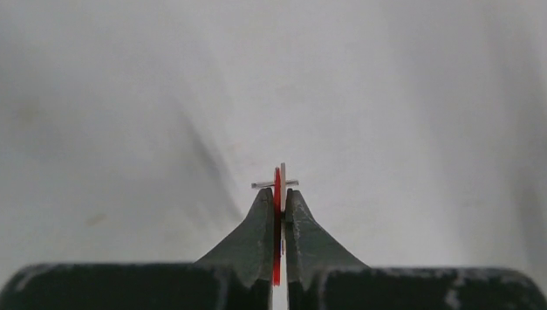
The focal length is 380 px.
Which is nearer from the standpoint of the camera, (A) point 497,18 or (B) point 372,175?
(B) point 372,175

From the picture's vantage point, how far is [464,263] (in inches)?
9.33

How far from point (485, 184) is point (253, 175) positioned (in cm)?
15.9

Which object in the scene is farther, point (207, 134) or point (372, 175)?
point (372, 175)

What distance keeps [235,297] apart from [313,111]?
0.15 metres

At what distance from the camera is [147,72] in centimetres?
16.1

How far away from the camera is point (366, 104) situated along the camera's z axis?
202 millimetres

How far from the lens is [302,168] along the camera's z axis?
19.1 cm

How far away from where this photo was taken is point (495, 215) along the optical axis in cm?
24.4

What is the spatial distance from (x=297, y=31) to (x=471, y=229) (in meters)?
0.17

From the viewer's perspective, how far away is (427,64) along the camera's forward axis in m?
0.21

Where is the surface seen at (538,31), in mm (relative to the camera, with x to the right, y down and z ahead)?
(182, -85, 248)

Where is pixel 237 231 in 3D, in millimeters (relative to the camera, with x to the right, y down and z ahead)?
(-9, 20, 101)

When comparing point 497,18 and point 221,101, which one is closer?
point 221,101

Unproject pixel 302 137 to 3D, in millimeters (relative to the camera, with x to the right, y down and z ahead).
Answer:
(15, -9, 190)

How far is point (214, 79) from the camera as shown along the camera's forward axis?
6.77 inches

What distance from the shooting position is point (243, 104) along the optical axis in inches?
7.00

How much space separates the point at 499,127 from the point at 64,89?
24.8cm

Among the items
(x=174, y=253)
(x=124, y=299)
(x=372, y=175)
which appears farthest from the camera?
(x=372, y=175)

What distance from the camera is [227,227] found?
179mm

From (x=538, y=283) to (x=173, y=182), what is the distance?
0.27 meters

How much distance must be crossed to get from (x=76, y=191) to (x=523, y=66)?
0.903 ft

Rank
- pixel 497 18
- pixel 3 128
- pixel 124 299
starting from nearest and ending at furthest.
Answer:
pixel 124 299 < pixel 3 128 < pixel 497 18
